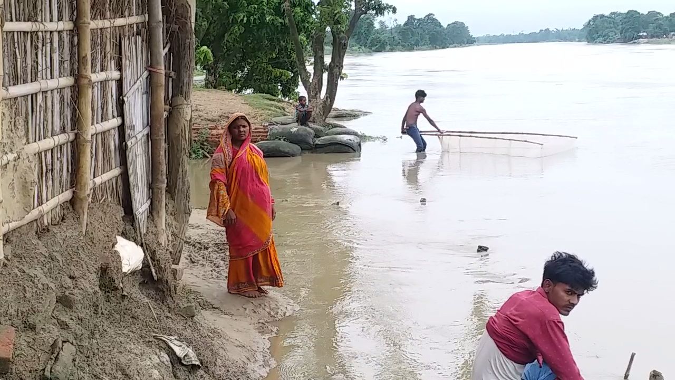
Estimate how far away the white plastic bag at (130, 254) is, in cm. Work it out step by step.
Endpoints: (125, 238), (125, 273)
True size: about 21.1 cm
Size in the image = 273 - 238 = 35 px
Focal length: about 740 px
Depth = focal length * true size / size in the image = 740 * 21.1 / 35 = 446.1 cm
